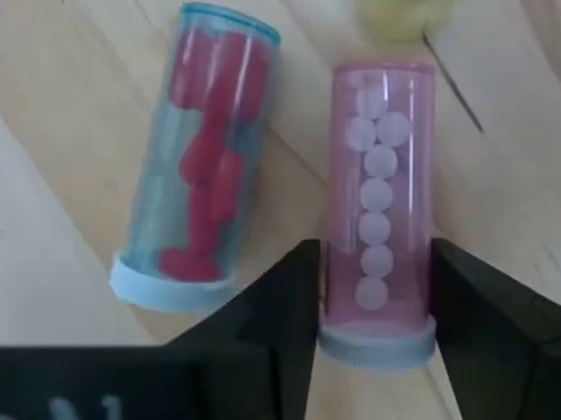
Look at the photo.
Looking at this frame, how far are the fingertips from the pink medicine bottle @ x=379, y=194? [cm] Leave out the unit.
2.7
